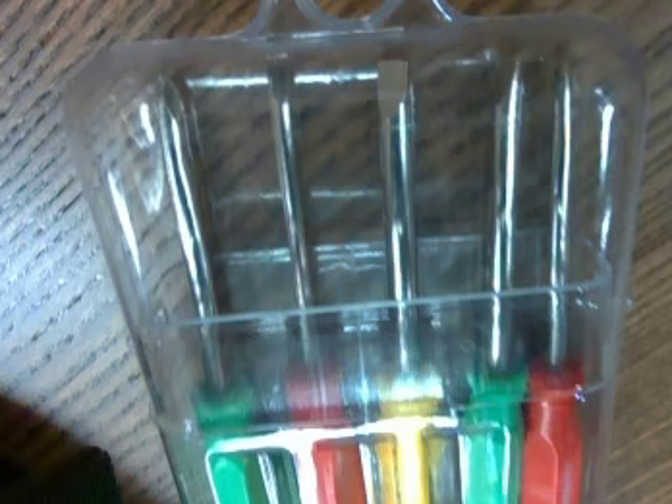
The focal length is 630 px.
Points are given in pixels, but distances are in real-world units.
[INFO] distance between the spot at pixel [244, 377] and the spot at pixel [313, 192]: 3.5 cm.
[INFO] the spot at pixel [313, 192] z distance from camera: 10.1 cm.
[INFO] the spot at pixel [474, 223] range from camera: 10.1 cm.
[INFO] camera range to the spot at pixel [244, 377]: 11.1 cm.
